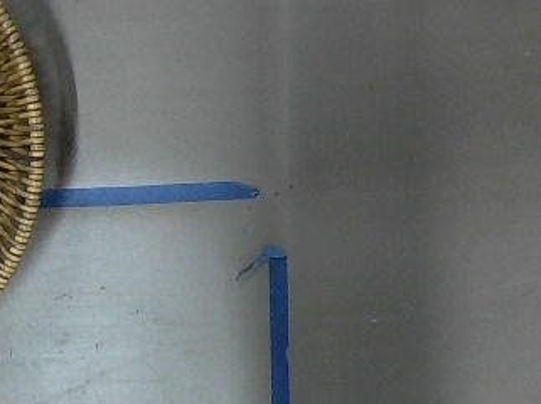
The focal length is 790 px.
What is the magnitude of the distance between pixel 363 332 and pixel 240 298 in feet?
0.228

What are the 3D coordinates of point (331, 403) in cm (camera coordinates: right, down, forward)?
(3.4, 11.2, 43.6)

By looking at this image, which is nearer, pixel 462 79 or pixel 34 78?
pixel 34 78

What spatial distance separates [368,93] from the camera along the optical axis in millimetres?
413

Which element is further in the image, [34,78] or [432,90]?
[432,90]

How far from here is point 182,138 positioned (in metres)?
0.412

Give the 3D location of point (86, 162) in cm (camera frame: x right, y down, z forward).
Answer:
(-9.7, -2.1, 41.2)

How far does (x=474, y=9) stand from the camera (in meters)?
0.408

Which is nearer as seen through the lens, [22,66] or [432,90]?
[22,66]

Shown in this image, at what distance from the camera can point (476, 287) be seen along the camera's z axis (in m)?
0.430

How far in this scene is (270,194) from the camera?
0.418m

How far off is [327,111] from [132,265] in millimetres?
131

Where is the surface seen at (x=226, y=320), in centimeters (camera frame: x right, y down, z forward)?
(-2.4, 6.5, 42.7)

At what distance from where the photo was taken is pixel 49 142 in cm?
40.9

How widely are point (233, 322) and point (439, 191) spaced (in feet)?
0.424

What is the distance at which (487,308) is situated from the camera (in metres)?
0.432

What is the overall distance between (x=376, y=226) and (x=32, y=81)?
0.190m

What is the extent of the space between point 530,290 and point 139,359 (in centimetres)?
21.4

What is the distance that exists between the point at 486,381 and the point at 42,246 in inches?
9.95

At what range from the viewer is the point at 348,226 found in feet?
1.385

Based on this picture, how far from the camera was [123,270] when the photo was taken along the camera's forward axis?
0.421 meters
